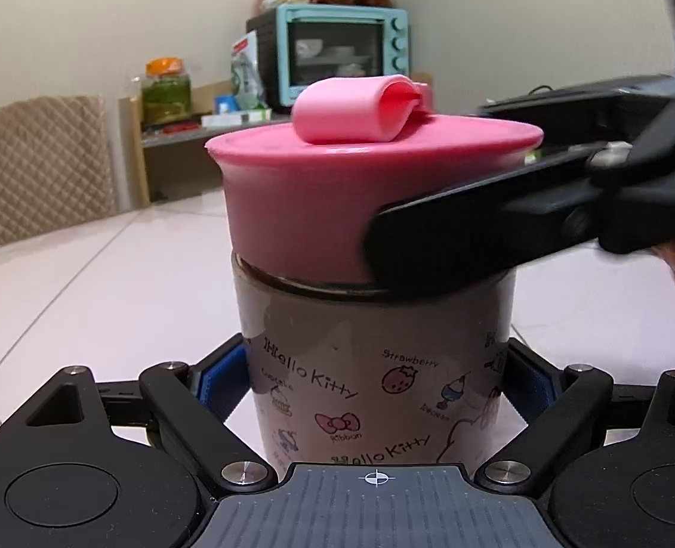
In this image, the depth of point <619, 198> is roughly 7 centimeters.
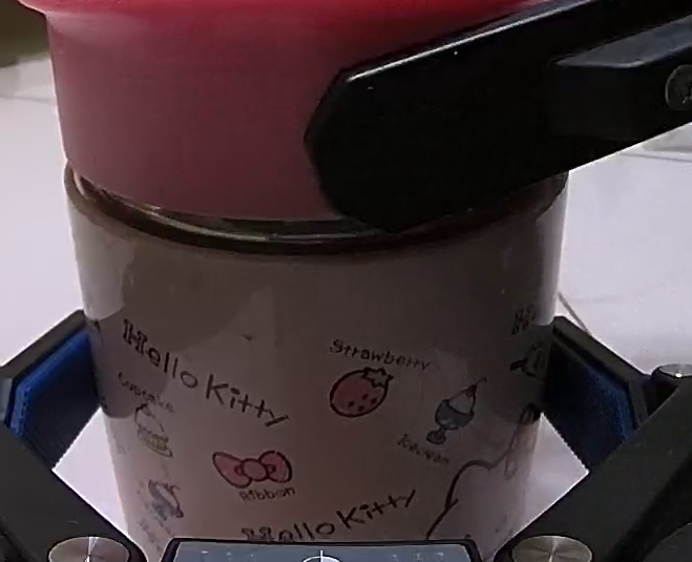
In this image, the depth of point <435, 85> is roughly 9 centimeters.
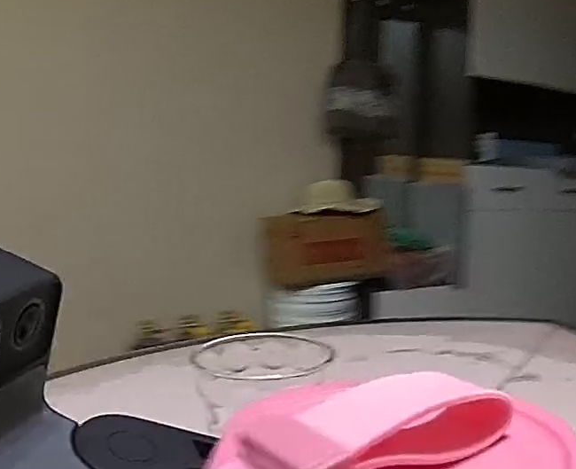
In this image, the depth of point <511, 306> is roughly 254 centimeters.
